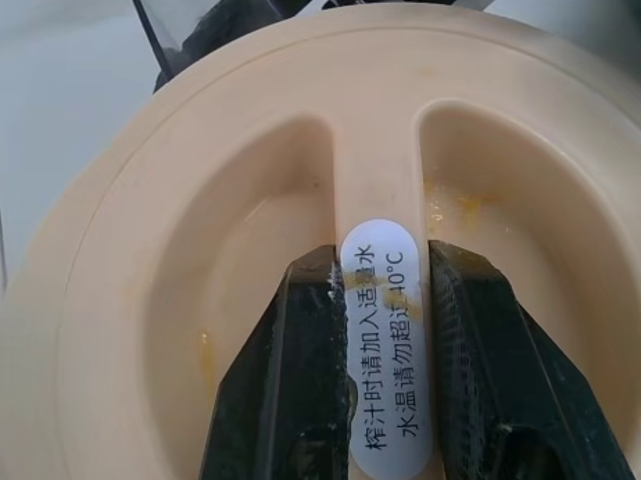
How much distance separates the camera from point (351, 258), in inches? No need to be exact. 4 in.
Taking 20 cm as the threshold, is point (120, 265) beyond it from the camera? Nope.
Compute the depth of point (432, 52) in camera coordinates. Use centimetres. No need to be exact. 11 cm.
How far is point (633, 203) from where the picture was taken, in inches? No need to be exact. 4 in.
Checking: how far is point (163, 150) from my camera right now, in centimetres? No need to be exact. 11 cm.
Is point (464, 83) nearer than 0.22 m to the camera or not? Yep.
